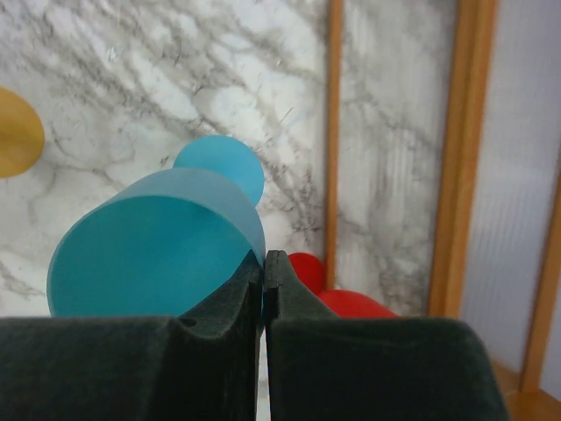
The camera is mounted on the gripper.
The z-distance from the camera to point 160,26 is 12 inches.
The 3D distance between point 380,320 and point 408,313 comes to 20 inches.
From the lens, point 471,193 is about 10 inches away.
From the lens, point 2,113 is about 11 inches away.
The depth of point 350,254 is 17 inches.
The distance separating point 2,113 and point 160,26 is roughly 6 inches.
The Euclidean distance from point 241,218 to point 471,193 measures 8 inches.
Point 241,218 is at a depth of 6 inches.
